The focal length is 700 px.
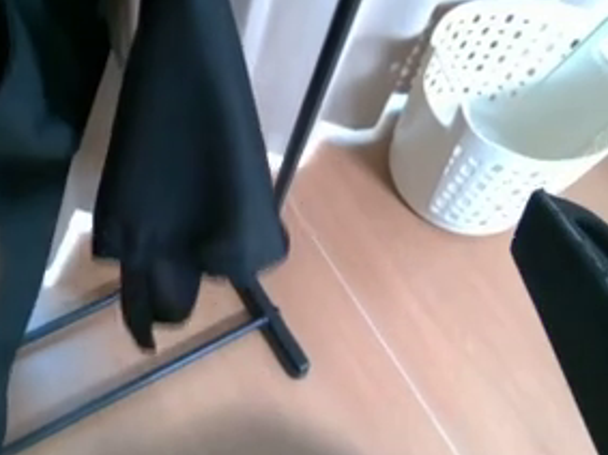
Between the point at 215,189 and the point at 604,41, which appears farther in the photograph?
the point at 604,41

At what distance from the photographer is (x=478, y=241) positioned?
1512 millimetres

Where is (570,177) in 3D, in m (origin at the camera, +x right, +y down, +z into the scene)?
(0.466, -0.090, 1.307)

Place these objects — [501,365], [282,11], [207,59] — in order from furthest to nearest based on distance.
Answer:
[501,365]
[282,11]
[207,59]

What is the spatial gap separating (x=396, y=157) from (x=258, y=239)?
1022mm

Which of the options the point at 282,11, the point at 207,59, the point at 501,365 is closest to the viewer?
the point at 207,59

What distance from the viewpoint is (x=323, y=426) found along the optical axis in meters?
1.23

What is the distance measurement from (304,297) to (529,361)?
1.492ft

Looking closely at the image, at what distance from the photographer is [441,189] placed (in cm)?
139.6

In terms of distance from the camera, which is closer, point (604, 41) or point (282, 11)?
point (282, 11)

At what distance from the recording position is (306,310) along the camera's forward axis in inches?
53.00

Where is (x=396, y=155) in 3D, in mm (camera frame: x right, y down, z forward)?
(183, -150, 1485)

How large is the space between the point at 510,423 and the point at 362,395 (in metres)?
0.28

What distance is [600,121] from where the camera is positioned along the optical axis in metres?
1.47

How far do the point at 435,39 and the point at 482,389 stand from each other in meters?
0.65

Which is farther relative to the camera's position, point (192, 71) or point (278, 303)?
point (278, 303)

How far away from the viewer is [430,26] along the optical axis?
130.5 cm

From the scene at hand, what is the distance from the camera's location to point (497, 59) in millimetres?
1480

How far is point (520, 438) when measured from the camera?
1.32m

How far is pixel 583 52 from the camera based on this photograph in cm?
145.5

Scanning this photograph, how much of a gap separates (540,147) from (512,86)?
148 mm

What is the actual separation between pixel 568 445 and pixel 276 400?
555mm

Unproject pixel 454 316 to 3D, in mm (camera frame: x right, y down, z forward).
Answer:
(287, 175, 1409)
